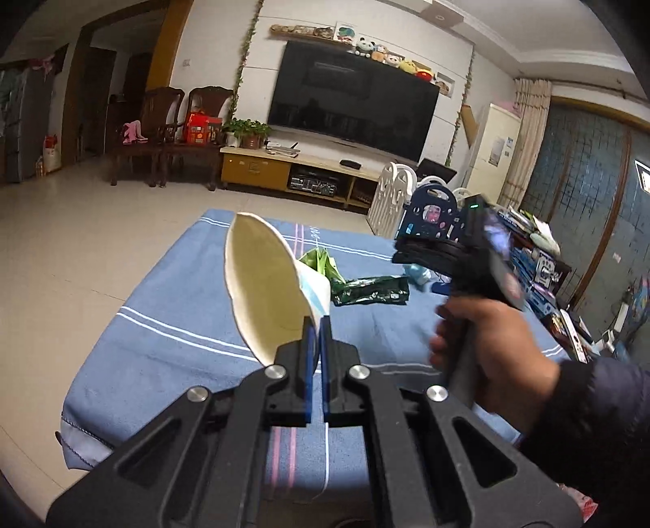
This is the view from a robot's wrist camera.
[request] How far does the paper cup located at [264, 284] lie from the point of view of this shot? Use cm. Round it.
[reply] 15 centimetres.
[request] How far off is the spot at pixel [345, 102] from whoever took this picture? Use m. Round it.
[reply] 2.15 metres.
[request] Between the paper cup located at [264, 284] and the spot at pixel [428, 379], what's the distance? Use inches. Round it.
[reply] 10 inches.
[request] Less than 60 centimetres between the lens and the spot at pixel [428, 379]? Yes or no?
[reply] Yes.
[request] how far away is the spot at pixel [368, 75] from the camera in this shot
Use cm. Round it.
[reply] 198 centimetres.
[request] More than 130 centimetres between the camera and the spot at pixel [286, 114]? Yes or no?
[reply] Yes.
